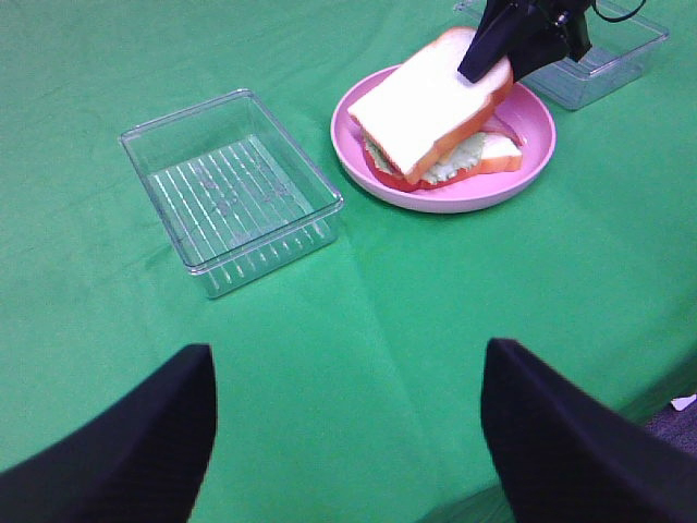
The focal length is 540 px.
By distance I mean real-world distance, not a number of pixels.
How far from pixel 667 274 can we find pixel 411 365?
22.1cm

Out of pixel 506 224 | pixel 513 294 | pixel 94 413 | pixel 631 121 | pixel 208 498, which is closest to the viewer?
pixel 208 498

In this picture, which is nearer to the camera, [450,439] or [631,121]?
[450,439]

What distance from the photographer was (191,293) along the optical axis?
436 millimetres

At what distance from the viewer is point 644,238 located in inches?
17.88

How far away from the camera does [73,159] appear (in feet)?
1.811

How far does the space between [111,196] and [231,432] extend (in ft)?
0.887

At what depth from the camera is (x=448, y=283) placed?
16.99 inches

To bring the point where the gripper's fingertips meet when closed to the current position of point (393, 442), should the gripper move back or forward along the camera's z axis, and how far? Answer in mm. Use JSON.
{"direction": "forward", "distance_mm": 232}

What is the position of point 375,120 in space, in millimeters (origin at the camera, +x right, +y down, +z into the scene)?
(26, -107, 491)

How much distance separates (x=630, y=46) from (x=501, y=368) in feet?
2.042

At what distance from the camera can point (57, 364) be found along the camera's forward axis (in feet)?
1.314

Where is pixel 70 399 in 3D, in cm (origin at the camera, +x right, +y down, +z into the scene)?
(-19.4, 11.4, 38.2)

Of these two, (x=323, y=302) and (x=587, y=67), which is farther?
(x=587, y=67)

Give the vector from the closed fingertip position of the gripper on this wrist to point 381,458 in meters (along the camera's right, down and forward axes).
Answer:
(0.023, 0.109, 0.226)

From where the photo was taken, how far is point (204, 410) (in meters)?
0.110

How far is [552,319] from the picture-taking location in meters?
0.407

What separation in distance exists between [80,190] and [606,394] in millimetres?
484

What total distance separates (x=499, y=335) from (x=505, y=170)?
173mm

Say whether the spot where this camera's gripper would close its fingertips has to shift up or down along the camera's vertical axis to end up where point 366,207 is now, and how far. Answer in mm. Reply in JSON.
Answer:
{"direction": "up", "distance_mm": 59}

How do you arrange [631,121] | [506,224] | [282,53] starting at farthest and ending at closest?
[282,53]
[631,121]
[506,224]

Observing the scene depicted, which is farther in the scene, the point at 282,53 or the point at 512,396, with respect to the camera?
the point at 282,53

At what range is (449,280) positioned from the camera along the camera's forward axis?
1.424 ft

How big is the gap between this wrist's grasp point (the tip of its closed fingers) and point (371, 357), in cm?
27.8

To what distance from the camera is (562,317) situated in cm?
40.8

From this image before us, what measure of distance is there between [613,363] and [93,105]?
0.579 meters

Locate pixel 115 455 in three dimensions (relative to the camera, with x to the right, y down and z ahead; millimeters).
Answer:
(-32, 30, 75)
